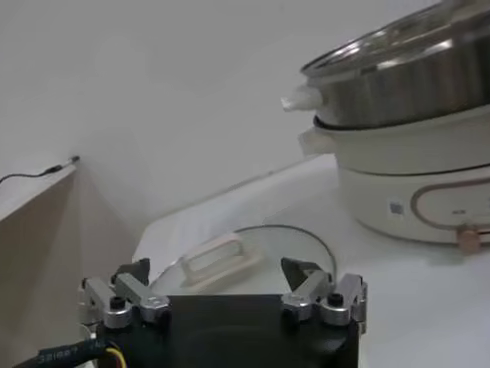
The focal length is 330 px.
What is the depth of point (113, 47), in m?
0.69
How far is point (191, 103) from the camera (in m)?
0.73
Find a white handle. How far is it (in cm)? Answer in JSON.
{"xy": [306, 100], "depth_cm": 39.3}
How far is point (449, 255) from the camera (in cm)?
33.6
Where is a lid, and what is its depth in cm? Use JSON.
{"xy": [232, 265], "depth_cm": 43.7}
